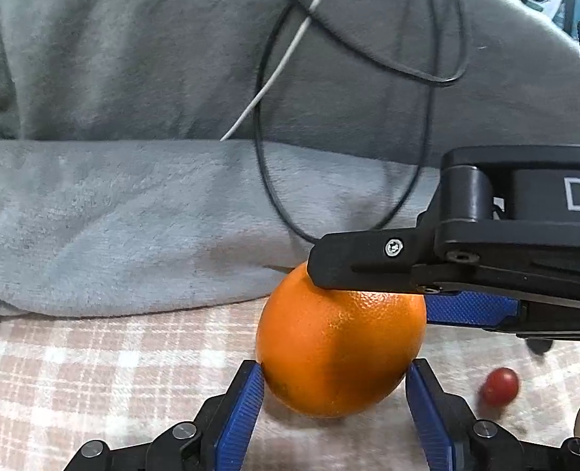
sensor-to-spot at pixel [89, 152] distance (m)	0.164
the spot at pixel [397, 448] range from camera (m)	0.135
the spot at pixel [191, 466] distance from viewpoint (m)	0.061
